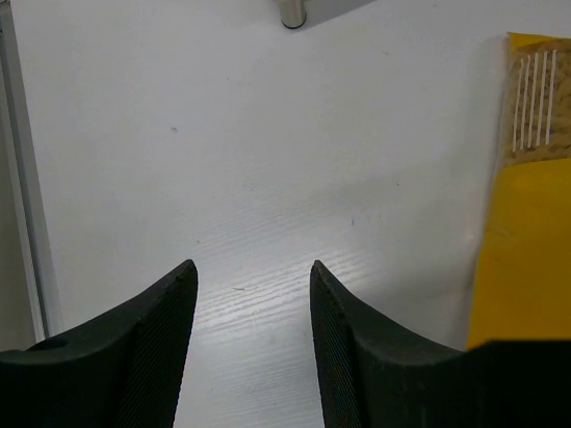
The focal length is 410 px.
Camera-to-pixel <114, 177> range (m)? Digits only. 0.399
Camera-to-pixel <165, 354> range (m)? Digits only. 0.102
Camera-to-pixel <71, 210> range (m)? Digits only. 0.398
